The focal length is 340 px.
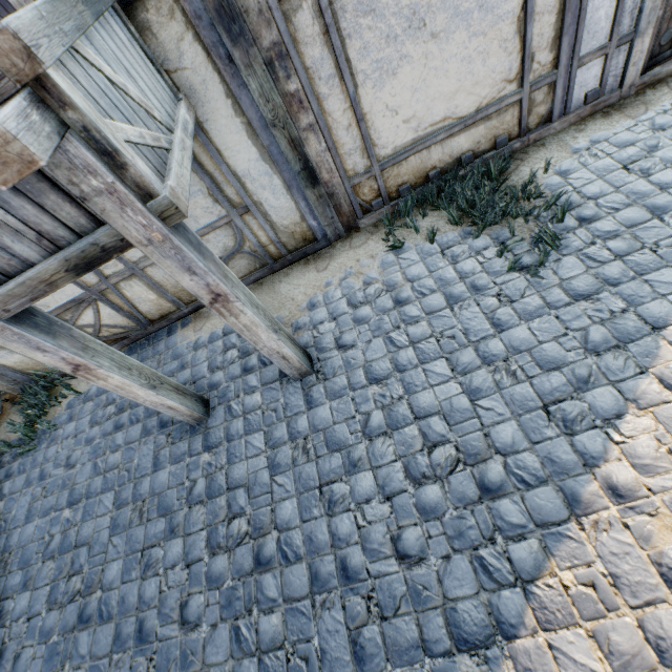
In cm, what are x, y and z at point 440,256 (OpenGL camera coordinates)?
(120, 91, -384)

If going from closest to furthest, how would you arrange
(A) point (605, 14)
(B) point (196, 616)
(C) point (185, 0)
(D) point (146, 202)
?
1. (D) point (146, 202)
2. (C) point (185, 0)
3. (B) point (196, 616)
4. (A) point (605, 14)

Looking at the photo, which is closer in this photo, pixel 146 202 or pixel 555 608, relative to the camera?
pixel 146 202

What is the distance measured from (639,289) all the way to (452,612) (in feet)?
9.67

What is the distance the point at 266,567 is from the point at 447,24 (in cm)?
513

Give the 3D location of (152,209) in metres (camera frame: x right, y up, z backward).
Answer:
(-1.06, 0.73, -1.95)

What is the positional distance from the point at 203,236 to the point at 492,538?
13.9 feet

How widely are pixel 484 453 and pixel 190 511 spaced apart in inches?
113

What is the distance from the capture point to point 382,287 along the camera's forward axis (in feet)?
12.9

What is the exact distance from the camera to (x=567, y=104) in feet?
12.8

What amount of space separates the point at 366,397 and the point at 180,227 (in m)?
2.17

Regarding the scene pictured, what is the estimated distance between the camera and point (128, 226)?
197 centimetres

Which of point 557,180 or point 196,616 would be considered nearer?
point 196,616

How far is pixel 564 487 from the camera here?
237 cm

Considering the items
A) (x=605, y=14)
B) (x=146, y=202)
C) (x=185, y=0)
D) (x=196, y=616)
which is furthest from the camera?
(x=605, y=14)

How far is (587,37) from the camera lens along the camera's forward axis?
3455mm

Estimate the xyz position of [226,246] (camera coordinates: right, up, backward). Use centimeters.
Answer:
(-142, 116, -436)

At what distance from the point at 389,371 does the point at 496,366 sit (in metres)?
0.97

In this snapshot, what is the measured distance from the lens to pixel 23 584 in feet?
12.2

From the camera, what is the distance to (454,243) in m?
3.87

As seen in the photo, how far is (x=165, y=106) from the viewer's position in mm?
2580

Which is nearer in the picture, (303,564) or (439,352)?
(303,564)

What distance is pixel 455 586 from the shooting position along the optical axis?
233 centimetres
